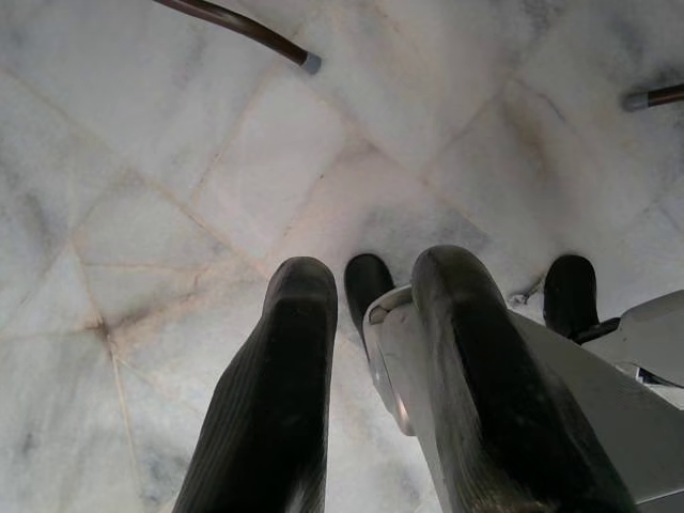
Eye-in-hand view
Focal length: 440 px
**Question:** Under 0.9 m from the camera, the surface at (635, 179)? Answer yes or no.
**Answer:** yes

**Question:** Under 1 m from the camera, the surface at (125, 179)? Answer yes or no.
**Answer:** yes

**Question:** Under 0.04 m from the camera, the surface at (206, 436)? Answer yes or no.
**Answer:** no

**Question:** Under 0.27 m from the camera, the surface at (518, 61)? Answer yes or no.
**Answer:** no

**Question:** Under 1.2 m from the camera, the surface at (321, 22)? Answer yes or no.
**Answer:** yes

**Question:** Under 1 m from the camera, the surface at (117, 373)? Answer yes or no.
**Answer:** yes

